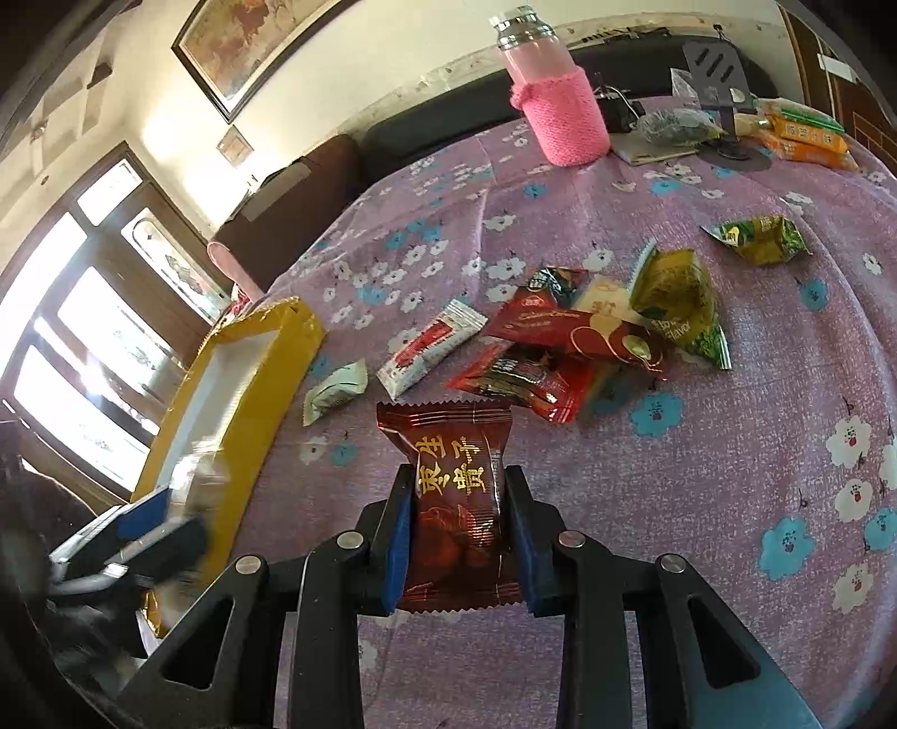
### Which side of the pink-sleeved bottle at (561, 107), left or right in the camera view, faces away from the pale green packet at (334, 387)?
right

### To crop this photo so the pink-sleeved bottle at (561, 107) is cut out but the pale green packet at (334, 387) stays in, which side should be trimmed: right or left?
right

### If this were one lens of a stereo pair, which would show the smaller disparity between left and right images: the dark red candy packet at (452, 505) or the pink-sleeved bottle at (561, 107)?
the pink-sleeved bottle

### If the screen darkens row by row starting at the bottom, which of the white-red sachet at (432, 348) or the dark red candy packet at (452, 505) goes dark first?
the dark red candy packet

### Would `dist(the pink-sleeved bottle at (561, 107)) < dist(the dark red candy packet at (452, 505))` evaluate to true, with dist measured from the camera?
no

